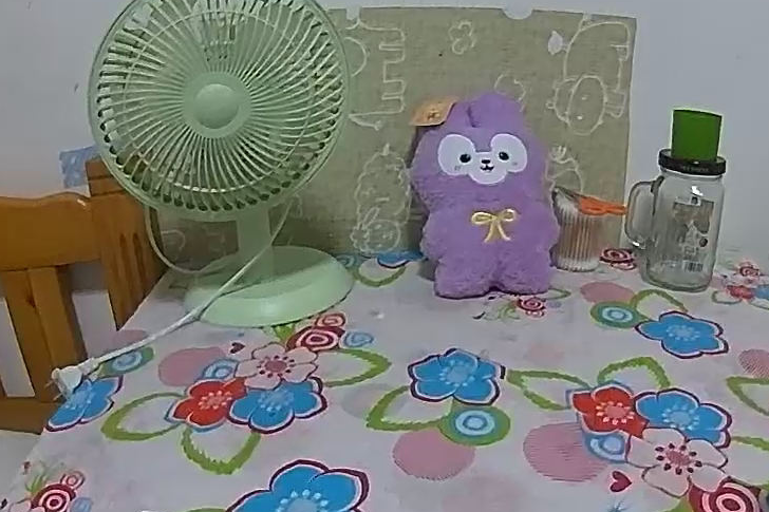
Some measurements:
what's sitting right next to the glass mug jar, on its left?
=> A clear container of thin white sticks that look like cotton swabs, with something orange on top, is just left of the jar.
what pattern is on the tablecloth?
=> It has a colourful print of flowers, leaves and circles.
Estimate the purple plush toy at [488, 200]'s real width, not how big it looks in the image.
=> 129 mm
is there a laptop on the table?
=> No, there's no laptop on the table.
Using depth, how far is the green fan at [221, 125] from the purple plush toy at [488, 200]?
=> 270 mm
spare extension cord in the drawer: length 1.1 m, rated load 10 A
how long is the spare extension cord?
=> The spare extension cord is 1.1 m long.
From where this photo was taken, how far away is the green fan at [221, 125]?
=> 458 mm
